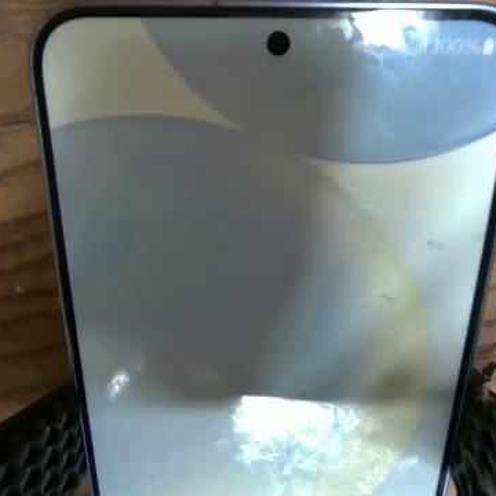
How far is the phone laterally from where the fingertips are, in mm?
Maybe 5 mm right.
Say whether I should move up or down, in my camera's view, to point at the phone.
Looks like up.
